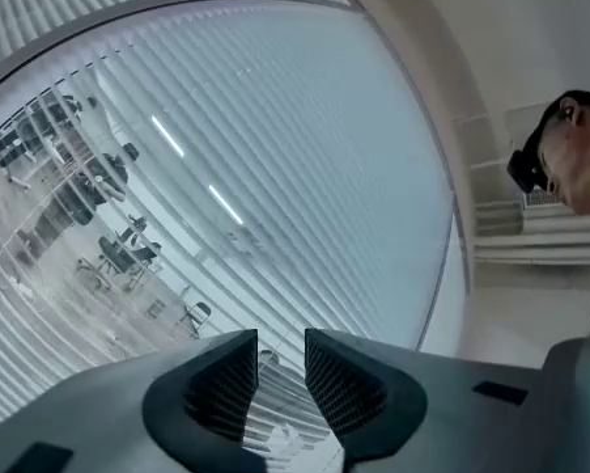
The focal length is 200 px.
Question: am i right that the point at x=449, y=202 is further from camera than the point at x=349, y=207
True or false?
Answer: true

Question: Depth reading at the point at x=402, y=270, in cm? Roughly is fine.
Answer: 50

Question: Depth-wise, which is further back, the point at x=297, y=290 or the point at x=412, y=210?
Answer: point at x=412, y=210

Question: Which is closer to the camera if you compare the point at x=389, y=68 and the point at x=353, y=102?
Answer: point at x=353, y=102

